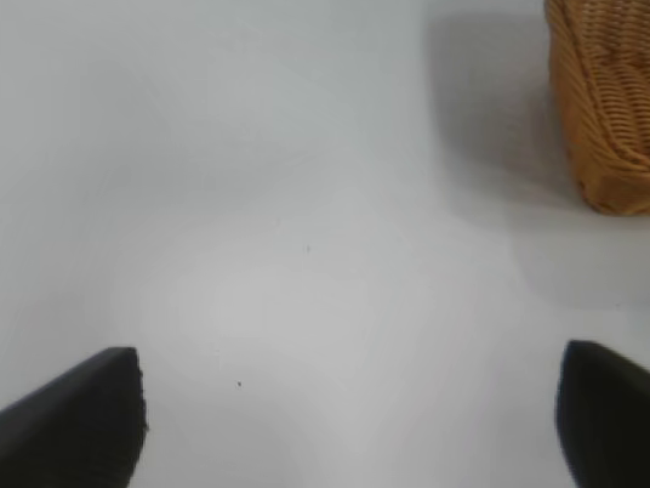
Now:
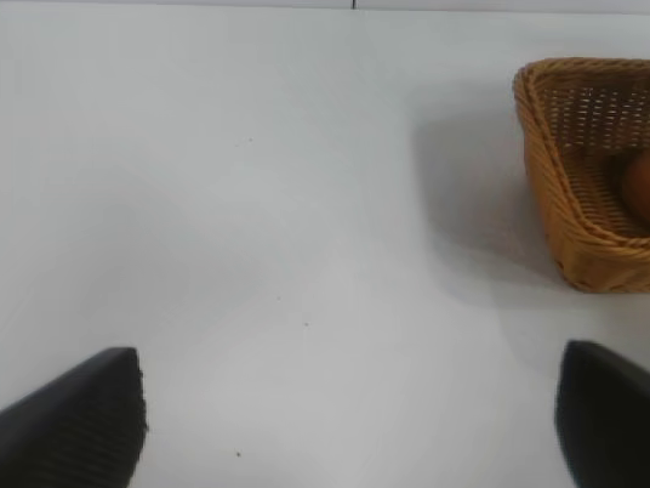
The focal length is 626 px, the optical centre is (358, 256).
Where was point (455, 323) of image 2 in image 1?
[465, 248]
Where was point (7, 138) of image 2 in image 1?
out of view
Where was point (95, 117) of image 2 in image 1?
[71, 9]
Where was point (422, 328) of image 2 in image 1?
[430, 253]
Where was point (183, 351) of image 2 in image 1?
[177, 276]
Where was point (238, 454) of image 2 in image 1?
[239, 384]
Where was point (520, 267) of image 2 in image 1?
[538, 186]
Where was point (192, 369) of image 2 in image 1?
[187, 296]
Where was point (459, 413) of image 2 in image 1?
[466, 344]
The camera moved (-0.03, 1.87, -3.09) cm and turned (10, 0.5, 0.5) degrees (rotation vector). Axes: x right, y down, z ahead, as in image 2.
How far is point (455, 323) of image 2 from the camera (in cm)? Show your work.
Match in image 1: (465, 248)
Lens distortion: small
Corrected for the turn = (465, 248) rotated by (-10, -0.5, -0.5) degrees = (461, 357)
Disparity in y = 357 − 323 = 34 px
Pixels from centre = 357 − 256 = 101 px
Depth = (focal length × move down − pixels from centre × move ahead) ÷ disparity = (626 × 1.87 − 101 × (-3.09)) ÷ 34 = (1170.62 − (-312.09)) ÷ 34 = 1482.71 ÷ 34 = 43.6 cm
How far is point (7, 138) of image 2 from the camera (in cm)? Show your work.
Match in image 1: out of view, so can't triangulate
Depth by eye ≈ 52.6 cm
